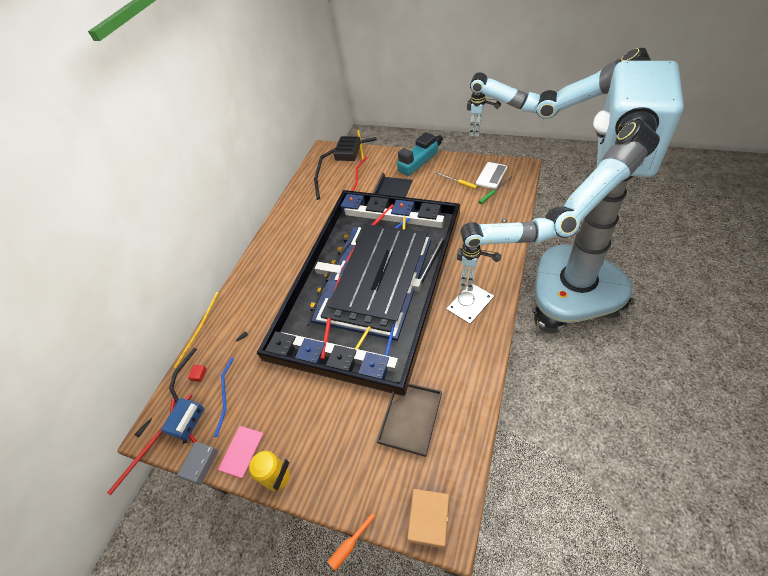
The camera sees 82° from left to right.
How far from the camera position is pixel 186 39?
2.05 metres

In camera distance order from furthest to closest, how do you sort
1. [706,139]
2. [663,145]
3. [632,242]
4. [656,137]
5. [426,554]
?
[706,139]
[632,242]
[663,145]
[656,137]
[426,554]

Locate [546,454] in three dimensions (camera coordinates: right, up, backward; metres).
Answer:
(0.781, -0.801, -2.106)

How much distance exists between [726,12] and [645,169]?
1.86 metres

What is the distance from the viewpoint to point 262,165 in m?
2.79

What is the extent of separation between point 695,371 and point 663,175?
5.107 feet

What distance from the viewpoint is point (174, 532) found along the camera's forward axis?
2107 mm

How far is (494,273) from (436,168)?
760 mm

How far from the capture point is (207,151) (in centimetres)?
230.2

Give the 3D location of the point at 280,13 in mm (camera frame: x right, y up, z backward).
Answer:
(-637, 1689, -2694)

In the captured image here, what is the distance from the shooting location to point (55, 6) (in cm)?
149.6

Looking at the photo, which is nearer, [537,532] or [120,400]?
[537,532]

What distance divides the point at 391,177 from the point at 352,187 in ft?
0.70

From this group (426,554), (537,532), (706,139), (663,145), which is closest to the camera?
(426,554)

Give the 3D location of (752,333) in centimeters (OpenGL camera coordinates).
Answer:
(196.7, -24.3, -233.8)

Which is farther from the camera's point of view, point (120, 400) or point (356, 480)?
point (120, 400)

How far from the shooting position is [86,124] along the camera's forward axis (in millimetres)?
1667

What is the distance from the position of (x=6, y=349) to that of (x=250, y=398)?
2.793 feet

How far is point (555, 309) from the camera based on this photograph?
2284 millimetres

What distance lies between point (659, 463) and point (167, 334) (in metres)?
2.46

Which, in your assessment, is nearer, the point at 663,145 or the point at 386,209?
the point at 663,145

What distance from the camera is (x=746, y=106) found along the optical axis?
2.93 meters

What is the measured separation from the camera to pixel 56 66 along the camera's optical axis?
5.024ft
